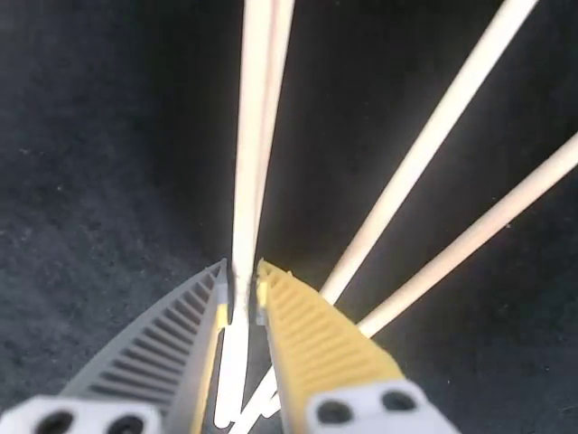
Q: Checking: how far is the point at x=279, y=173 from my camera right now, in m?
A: 0.110 m
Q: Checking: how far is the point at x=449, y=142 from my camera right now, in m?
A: 0.107 m
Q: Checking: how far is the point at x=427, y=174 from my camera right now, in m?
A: 0.111 m
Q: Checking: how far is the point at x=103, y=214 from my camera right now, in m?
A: 0.114 m
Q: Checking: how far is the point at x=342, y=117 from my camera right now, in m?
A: 0.104 m
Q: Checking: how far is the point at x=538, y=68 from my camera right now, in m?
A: 0.099 m
